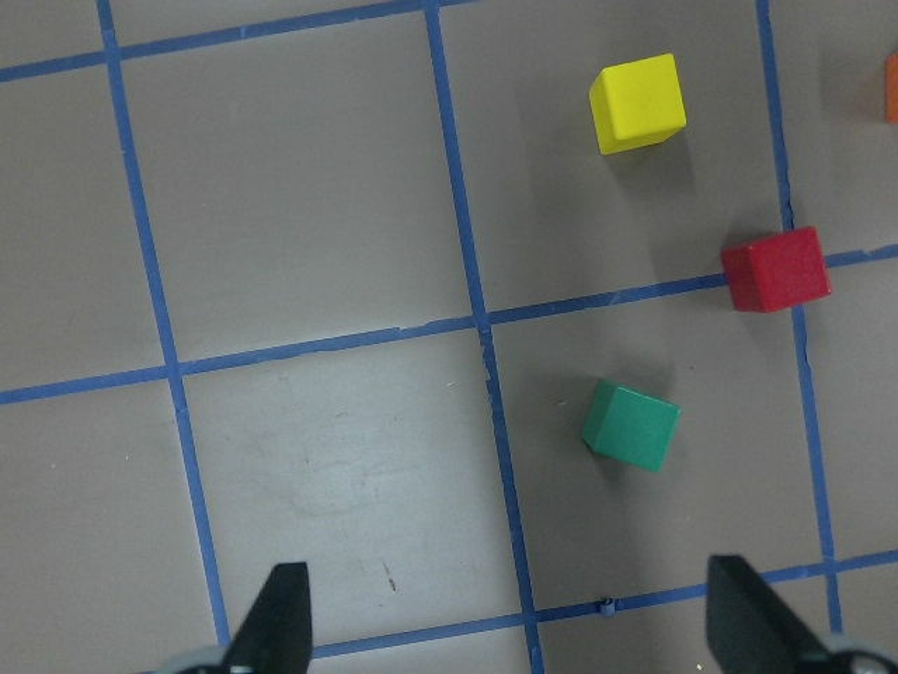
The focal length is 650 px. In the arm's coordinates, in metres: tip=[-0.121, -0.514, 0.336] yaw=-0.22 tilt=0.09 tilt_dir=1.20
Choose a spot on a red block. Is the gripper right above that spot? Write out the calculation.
Red block: at (775, 273)
Going straight down, the gripper lands at: (467, 404)
Gap right in the image ≈ 0.211 m
Gap up in the image ≈ 0.092 m
Image right, in the arm's axes = (cos(yaw), sin(yaw)) = (cos(-0.22), sin(-0.22)) = (0.976, -0.218)
Image up, in the arm's axes = (-sin(yaw), cos(yaw)) = (0.218, 0.976)
Move = gap right × image right + gap up × image up = 0.211 × (0.976, -0.218) + 0.092 × (0.218, 0.976) = (0.226, 0.044) m
New position = tip + move = (-0.121, -0.514) + (0.226, 0.044) = (0.105, -0.470) m
Distance to move = √(0.226² + 0.044²) = 0.230 m
Lined up (within 0.02 m)? 0.230 ≥ 0.02, so no
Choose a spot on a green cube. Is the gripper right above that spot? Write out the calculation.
Green cube: at (632, 424)
Going straight down, the gripper lands at: (467, 404)
Gap right in the image ≈ 0.112 m
Gap up in the image ≈ -0.010 m
Image right, in the arm's axes = (cos(yaw), sin(yaw)) = (cos(-0.22), sin(-0.22)) = (0.976, -0.218)
Image up, in the arm's axes = (-sin(yaw), cos(yaw)) = (0.218, 0.976)
Move = gap right × image right + gap up × image up = 0.112 × (0.976, -0.218) + (-0.010) × (0.218, 0.976) = (0.107, -0.034) m
New position = tip + move = (-0.121, -0.514) + (0.107, -0.034) = (-0.014, -0.548) m
Distance to move = √(0.107² + (-0.034)²) = 0.112 m
Lined up (within 0.02 m)? 0.112 ≥ 0.02, so no
